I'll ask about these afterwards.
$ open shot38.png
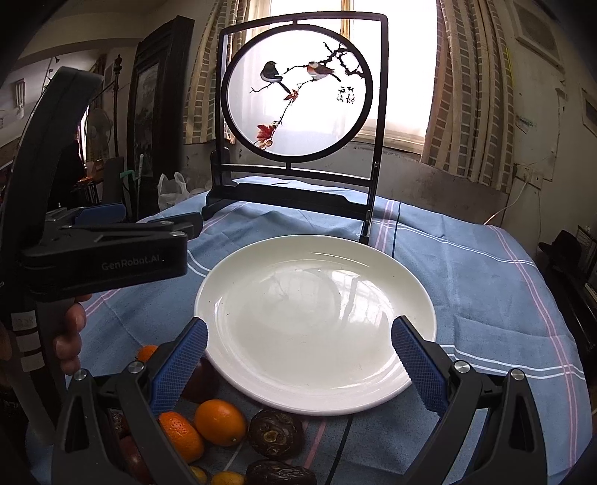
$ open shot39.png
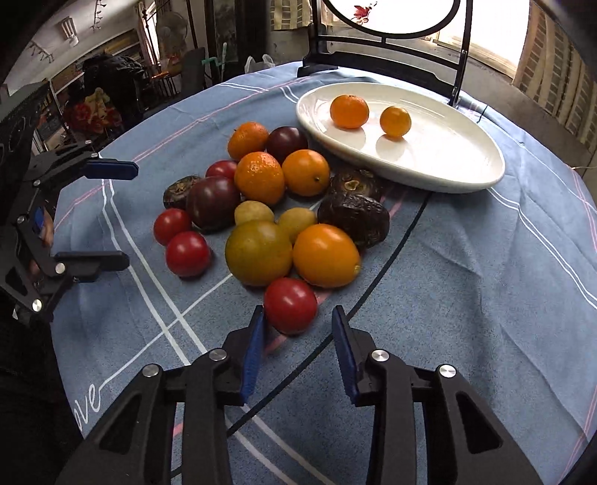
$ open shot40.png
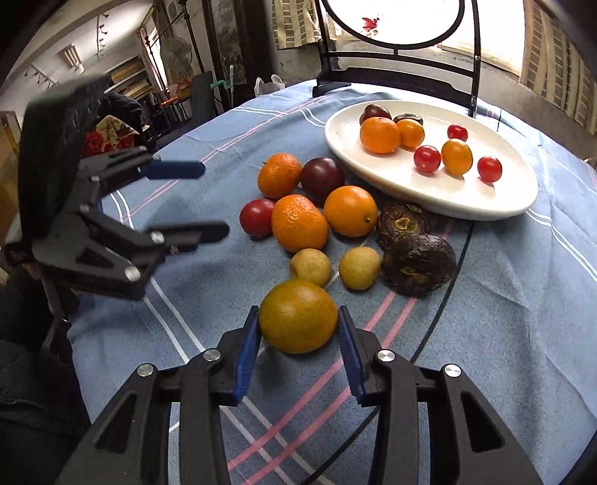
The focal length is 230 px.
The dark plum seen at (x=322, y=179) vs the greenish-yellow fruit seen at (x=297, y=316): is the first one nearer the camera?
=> No.
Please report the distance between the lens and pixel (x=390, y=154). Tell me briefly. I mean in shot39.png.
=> Maybe 20.6 cm.
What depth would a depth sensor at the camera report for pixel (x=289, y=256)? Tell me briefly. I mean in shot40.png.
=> About 16.7 cm from the camera.
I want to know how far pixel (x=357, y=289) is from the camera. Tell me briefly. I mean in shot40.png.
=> Roughly 13.8 cm from the viewpoint.
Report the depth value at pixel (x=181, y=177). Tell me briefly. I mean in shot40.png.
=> Roughly 18.1 cm.
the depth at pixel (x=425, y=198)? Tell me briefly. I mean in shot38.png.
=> It's roughly 96.6 cm from the lens.
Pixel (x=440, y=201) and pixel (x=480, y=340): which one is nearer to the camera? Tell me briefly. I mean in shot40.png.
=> Pixel (x=480, y=340) is in front.
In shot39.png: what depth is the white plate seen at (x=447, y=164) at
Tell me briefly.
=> Maybe 19.8 cm.
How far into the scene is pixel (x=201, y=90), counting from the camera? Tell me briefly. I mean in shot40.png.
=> It's 149.8 cm away.
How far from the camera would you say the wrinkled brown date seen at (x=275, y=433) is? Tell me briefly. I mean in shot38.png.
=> Estimated at 12.4 cm.
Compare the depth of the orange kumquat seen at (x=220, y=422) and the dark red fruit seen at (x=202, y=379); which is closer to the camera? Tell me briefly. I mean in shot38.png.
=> The orange kumquat, it seems.
